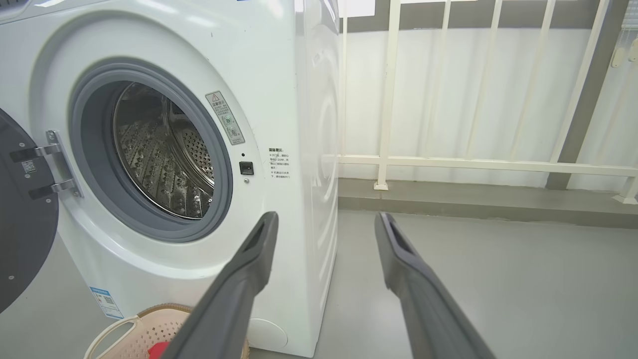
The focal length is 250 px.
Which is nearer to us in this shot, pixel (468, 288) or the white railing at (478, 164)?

pixel (468, 288)

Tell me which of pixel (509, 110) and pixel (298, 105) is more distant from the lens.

pixel (509, 110)

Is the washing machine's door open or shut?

Open

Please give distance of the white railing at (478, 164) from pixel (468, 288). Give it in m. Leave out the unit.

0.62

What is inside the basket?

Something red is in the basket.

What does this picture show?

A gripper's two dark fingers reach toward a white front-loading washing machine with a basket in front of it, on a grey floor beside a white railing.

